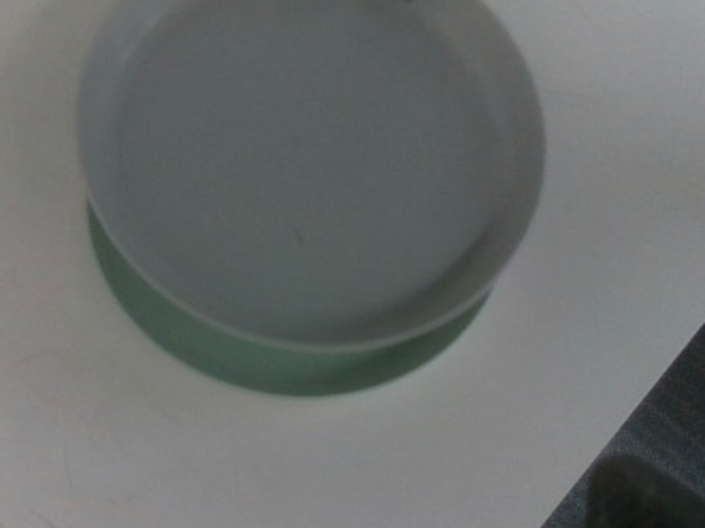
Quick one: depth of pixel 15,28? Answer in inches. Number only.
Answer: 18.5
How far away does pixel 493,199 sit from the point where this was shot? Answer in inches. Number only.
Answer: 15.9
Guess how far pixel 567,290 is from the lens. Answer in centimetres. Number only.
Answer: 43.4
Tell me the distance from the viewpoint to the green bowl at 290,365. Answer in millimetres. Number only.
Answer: 391
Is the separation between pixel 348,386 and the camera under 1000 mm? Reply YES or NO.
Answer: YES.
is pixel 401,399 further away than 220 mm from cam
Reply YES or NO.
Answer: YES.
